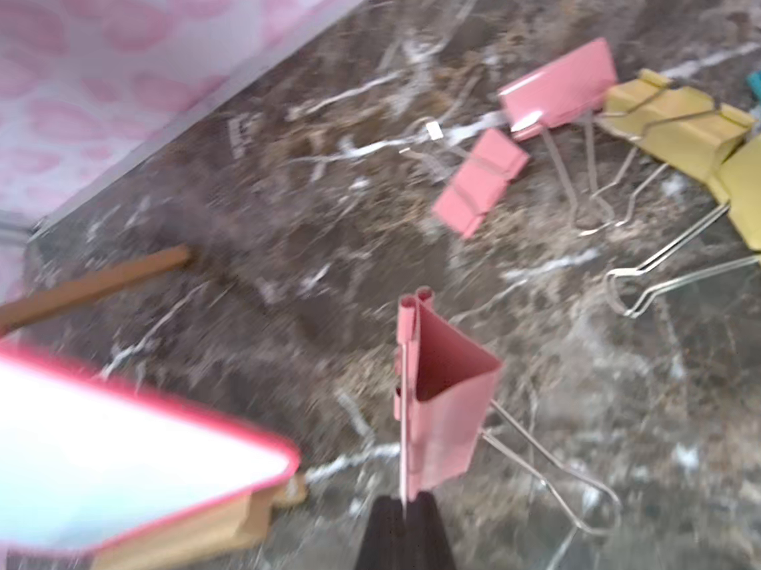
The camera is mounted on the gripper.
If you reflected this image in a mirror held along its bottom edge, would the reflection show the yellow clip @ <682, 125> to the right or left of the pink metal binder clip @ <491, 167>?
right
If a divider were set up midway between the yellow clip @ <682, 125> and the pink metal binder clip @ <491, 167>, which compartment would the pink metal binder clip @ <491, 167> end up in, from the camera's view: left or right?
left
